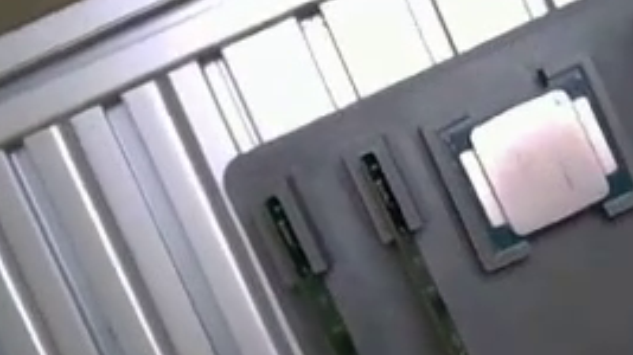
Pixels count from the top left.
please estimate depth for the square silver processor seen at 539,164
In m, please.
0.323 m

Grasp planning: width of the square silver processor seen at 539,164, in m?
0.049 m

